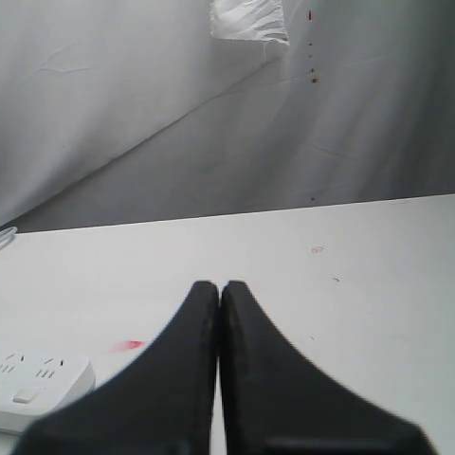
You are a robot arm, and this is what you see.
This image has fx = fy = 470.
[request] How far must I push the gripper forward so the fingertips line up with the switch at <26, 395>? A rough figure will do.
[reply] The approach-axis offset between the TCP and the switch at <26, 395> is 0.20 m.
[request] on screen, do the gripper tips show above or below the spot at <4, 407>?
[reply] The gripper tips appear above the spot at <4, 407> in the image.
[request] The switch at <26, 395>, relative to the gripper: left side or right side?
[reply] To line up with the switch at <26, 395>, the gripper must shift left.
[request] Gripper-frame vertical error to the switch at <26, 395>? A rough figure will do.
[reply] In the gripper frame, the vertical correction needed to align with the switch at <26, 395> is 0.20 m down.
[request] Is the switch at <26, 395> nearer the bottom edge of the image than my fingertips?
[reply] Yes.
